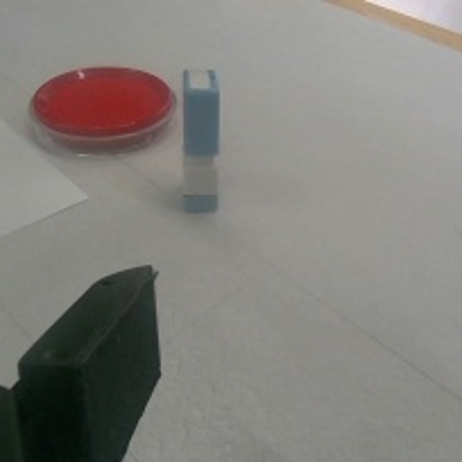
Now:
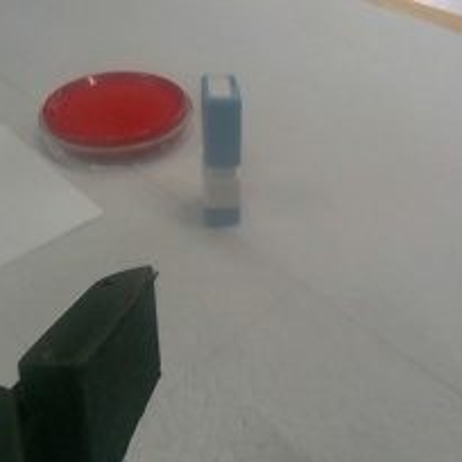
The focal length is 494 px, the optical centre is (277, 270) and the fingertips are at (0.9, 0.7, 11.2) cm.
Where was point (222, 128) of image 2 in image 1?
[201, 119]
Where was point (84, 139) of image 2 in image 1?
[72, 128]
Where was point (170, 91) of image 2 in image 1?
[156, 86]
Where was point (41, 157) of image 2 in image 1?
[30, 144]
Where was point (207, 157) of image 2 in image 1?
[186, 146]
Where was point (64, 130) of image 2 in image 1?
[53, 119]
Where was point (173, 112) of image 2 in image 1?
[158, 106]
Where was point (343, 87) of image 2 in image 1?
[322, 88]
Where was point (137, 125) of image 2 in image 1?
[122, 117]
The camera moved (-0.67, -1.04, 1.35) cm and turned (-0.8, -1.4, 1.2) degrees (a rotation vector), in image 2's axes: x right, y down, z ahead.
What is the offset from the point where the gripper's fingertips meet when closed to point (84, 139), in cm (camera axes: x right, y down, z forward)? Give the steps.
Same point in image 1: (72, 128)
Lens distortion: small
With the camera's turn undone = (72, 128) rotated by (0.8, 1.4, -1.2) degrees = (82, 126)
Shift in y = 126 − 139 = -13 px
Pixels from centre = 126 − 270 = -144 px
Depth = (focal length × move down − pixels from centre × move ahead) ÷ shift = (494 × (-1.04) − (-144) × 1.35) ÷ (-13) = (-513.76 − (-194.4)) ÷ (-13) = -319.36 ÷ (-13) = 24.6 cm
Right of the camera = (x − centre x) × depth ÷ focal length = (84 − 277) × 24.6 ÷ 494 = -9.6 cm
Down from the camera = (y − centre y) × depth ÷ focal length = (139 − 270) × 24.6 ÷ 494 = -6.5 cm
From the fingertips = (right, down, depth) − fingertips = (-9.6, -6.5, 24.6) − (0.9, 0.7, 11.2) = (-10.5, -7.2, 13.4) cm
Between the fingers? no
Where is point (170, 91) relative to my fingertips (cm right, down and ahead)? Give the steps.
Same point in image 1: (156, 86)
Lens distortion: small
With the camera's turn undone = (156, 86) rotated by (0.8, 1.4, -1.2) degrees = (164, 82)
Shift in y = 82 − 91 = -9 px, too small to triangulate
Depth by eye ≈ 27.7 cm
Right of the camera = (x − centre x) × depth ÷ focal length = (170 − 277) × 27.7 ÷ 494 = -6.0 cm
Down from the camera = (y − centre y) × depth ÷ focal length = (91 − 270) × 27.7 ÷ 494 = -10.0 cm
From the fingertips = (right, down, depth) − fingertips = (-6.0, -10.0, 27.7) − (0.9, 0.7, 11.2) = (-6.9, -10.7, 16.5) cm
Between the fingers? no
